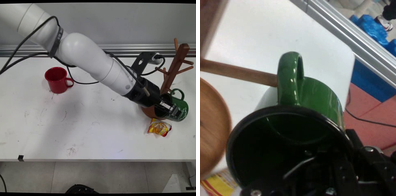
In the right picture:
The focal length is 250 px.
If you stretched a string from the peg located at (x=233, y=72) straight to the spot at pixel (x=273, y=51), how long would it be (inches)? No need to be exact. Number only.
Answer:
11
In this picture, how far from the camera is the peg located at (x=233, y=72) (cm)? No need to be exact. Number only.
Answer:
18
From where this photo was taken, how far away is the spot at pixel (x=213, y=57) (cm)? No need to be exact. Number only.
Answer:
37
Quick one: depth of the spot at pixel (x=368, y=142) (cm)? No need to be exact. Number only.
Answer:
119
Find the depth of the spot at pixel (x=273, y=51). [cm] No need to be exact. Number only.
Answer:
44
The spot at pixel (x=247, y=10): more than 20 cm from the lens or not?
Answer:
Yes
